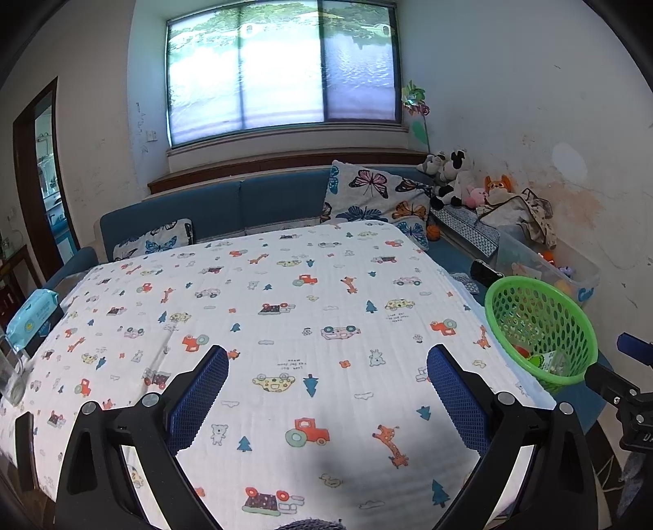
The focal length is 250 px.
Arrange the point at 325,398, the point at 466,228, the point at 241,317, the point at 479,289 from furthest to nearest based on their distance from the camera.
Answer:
1. the point at 466,228
2. the point at 479,289
3. the point at 241,317
4. the point at 325,398

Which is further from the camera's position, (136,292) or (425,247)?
(425,247)

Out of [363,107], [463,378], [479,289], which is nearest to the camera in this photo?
[463,378]

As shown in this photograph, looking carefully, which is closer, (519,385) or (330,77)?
(519,385)

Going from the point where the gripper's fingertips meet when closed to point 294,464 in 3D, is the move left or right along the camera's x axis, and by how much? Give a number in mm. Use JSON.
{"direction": "left", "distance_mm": 30}

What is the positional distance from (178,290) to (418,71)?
2.14 m

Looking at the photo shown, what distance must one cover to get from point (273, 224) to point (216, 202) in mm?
355

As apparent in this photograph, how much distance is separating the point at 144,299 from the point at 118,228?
1.26 m

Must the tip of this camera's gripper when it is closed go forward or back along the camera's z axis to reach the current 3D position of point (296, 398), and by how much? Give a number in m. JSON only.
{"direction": "forward", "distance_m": 0.126}

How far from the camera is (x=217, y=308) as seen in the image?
400 mm

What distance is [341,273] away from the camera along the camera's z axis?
475mm

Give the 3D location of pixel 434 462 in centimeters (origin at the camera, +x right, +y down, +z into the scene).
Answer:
(10.6, 18.0, 17.8)

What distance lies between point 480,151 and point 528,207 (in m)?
0.52

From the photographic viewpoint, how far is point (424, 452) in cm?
19.0

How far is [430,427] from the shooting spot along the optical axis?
0.21m

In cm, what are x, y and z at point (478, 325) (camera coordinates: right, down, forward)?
(23.3, 7.3, 33.1)

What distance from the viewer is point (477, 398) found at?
6.6 centimetres

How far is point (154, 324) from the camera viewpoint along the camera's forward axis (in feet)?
1.20

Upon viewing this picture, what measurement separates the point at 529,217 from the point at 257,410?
3.817 ft

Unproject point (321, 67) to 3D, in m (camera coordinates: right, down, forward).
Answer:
(-0.034, -1.742, 1.549)

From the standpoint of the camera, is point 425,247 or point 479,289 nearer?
point 479,289

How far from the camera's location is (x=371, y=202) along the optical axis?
1.24 metres

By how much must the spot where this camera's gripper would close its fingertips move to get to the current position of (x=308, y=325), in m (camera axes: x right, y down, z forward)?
(-0.025, 0.035, 0.229)

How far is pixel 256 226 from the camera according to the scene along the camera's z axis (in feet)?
4.42

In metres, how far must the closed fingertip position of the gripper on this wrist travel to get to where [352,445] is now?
0.15

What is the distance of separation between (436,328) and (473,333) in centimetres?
5.9

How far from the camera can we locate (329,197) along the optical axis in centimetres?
127.7
